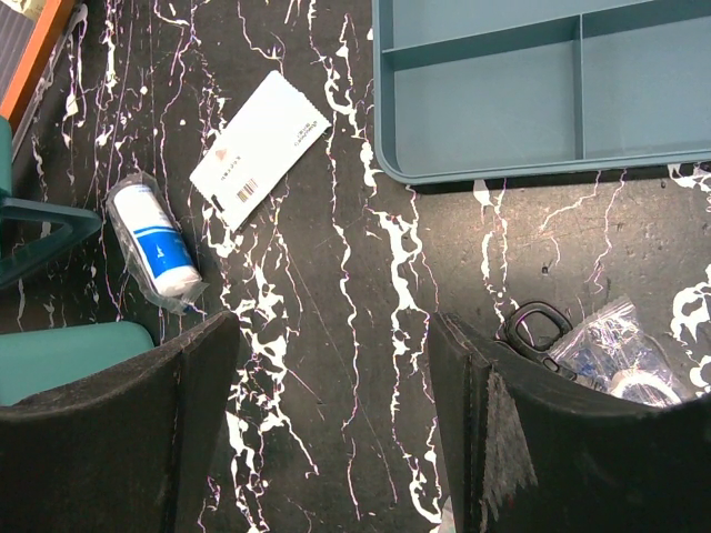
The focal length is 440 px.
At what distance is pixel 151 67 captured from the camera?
0.339 m

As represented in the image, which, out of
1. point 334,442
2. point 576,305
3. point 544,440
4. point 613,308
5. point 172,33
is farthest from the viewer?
point 172,33

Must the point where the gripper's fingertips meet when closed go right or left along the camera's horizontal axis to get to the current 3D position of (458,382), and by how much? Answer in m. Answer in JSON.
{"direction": "right", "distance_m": 0.034}

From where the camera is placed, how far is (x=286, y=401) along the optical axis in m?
0.301

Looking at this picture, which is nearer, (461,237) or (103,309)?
(461,237)

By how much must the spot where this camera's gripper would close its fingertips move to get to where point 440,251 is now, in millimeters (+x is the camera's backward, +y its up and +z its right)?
(-115, 28, 59)

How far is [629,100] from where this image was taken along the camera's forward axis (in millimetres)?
228

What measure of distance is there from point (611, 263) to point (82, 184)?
1.302ft

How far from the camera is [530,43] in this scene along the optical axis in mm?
241

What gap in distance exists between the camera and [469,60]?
10.06 inches

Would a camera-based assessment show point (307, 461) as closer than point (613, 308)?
No

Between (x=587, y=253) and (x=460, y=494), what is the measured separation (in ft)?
0.575

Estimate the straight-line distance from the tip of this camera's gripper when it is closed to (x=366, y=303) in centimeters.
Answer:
13.2

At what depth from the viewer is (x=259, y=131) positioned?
0.302 metres

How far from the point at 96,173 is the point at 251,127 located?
0.155 metres

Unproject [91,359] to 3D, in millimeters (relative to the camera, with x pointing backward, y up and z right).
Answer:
(-284, -58, -173)

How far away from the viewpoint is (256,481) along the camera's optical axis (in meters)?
0.310

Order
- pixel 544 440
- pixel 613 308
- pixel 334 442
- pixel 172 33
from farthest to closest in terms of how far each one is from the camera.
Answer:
pixel 172 33 > pixel 334 442 > pixel 613 308 > pixel 544 440

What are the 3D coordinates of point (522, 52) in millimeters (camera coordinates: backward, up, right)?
(-246, 124, 94)

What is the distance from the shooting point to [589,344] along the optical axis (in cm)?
21.9

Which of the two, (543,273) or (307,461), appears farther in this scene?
(307,461)

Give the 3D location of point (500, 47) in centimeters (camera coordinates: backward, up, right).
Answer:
(-24.4, 12.6, 8.1)

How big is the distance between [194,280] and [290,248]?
72 millimetres

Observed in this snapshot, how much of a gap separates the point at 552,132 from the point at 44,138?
409 millimetres

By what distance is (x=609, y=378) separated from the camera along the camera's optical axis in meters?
0.219

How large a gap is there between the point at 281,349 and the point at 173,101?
20.6 cm

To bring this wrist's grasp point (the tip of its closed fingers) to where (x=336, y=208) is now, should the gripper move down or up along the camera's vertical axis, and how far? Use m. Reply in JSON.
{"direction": "up", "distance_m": 0.058}
